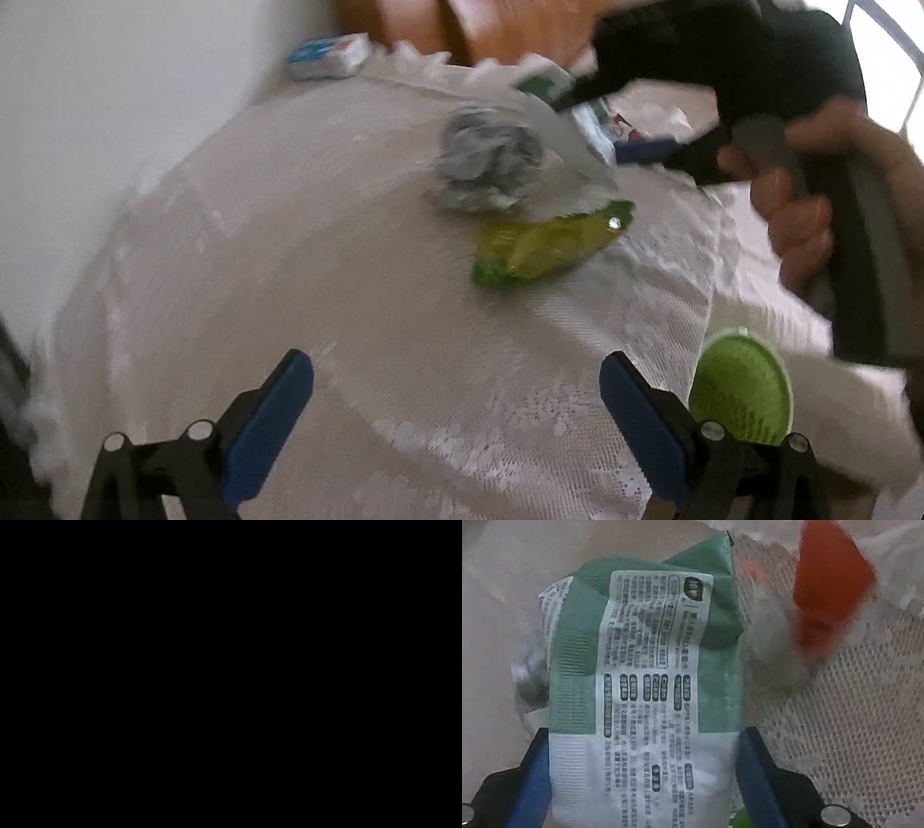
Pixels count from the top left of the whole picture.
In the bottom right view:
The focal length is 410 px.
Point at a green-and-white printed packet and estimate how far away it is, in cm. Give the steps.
Location: (647, 703)
Edges: (547, 708), (740, 709)
Apparent size = sqrt((740 - 547)**2 + (709 - 708)**2) = 193 px
Real size ~ 5.5 cm
Depth = focal length * real size / apparent size = 410 * 5.5 / 193 = 11.7 cm
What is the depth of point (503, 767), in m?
0.296
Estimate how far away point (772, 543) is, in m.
0.166
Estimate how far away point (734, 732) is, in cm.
11.3
